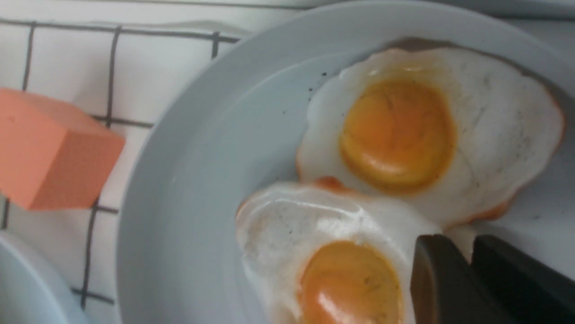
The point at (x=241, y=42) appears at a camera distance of 6.3in.
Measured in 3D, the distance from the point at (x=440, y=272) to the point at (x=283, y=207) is 2.4in.
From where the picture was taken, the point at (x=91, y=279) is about 7.6in away.
